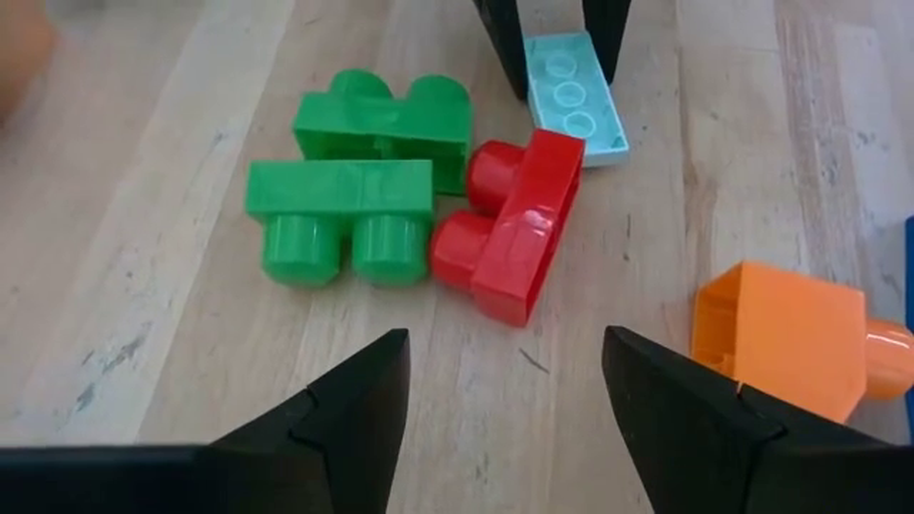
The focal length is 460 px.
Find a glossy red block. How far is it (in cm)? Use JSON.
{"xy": [493, 244], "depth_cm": 14.5}
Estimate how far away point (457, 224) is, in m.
0.152
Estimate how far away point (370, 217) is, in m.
0.153
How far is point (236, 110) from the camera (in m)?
0.204
